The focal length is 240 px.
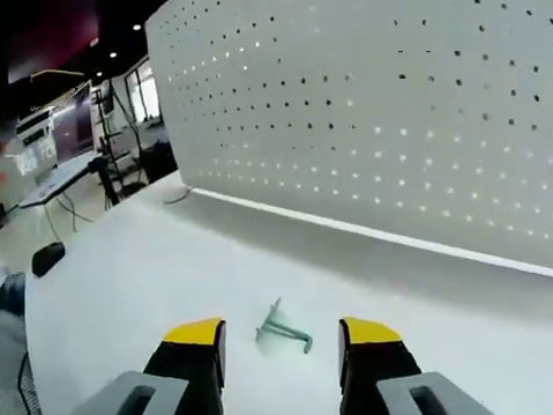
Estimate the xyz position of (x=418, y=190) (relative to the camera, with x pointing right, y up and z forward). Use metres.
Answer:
(0.140, 0.017, 0.212)

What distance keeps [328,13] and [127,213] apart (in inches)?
19.88

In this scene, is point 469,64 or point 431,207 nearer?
point 469,64

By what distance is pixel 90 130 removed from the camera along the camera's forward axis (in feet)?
1.832

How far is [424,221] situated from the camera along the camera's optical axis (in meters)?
0.222

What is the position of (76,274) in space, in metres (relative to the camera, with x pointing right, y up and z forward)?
(-0.329, -0.109, 0.290)

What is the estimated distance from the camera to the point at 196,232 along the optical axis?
1.128 ft

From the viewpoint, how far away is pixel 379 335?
0.079 meters

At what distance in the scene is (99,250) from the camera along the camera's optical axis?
0.344 metres

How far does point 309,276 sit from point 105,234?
15.84 inches

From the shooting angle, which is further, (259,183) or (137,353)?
(259,183)

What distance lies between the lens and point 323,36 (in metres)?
0.188

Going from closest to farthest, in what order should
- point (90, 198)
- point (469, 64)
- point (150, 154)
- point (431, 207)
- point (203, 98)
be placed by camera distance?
point (469, 64) < point (431, 207) < point (203, 98) < point (150, 154) < point (90, 198)

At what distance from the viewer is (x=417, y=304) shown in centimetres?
17.7

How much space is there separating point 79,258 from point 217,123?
13.76 inches

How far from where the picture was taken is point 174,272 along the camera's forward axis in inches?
10.78

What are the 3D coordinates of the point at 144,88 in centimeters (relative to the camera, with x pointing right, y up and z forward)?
(-338.1, 303.4, 504.9)

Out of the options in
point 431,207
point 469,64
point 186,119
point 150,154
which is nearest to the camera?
point 469,64

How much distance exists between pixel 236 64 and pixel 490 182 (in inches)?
12.13

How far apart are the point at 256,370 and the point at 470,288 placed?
0.679 ft

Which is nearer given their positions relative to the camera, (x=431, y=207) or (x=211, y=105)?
(x=431, y=207)

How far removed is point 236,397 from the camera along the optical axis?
0.138 meters

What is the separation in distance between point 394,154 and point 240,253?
203mm
